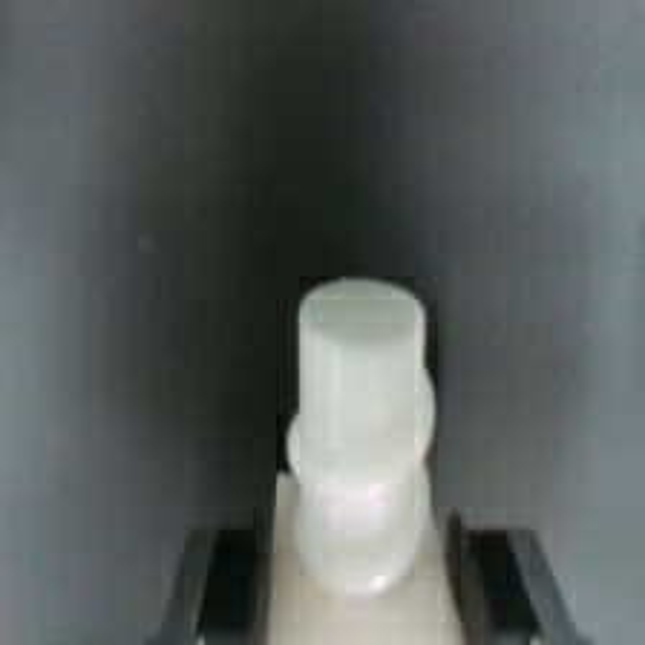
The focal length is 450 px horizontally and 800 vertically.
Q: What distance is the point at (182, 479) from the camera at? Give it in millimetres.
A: about 94 mm
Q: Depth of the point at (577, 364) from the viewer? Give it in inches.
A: about 3.7 in
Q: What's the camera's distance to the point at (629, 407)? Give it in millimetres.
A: about 97 mm
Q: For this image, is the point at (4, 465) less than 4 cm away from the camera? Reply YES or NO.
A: NO
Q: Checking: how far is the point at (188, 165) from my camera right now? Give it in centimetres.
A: about 8.3 cm
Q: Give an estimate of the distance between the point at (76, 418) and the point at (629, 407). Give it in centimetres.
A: about 11.4 cm
